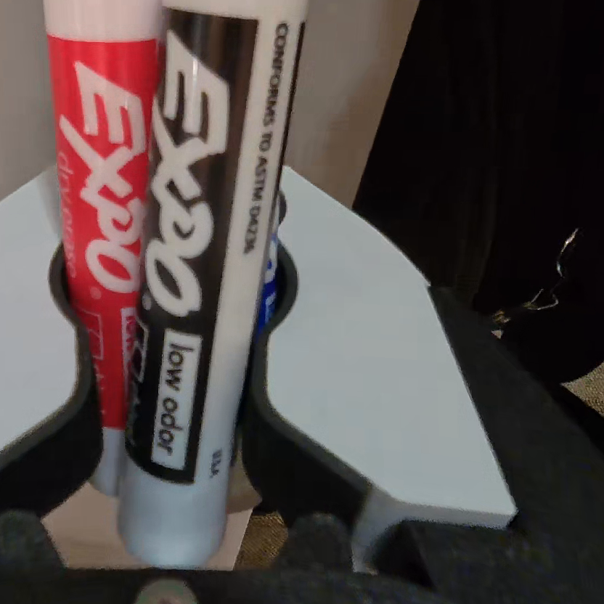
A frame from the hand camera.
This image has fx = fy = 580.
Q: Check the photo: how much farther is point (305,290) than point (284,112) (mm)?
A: 26
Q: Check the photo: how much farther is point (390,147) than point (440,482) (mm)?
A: 214
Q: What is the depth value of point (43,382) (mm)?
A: 73
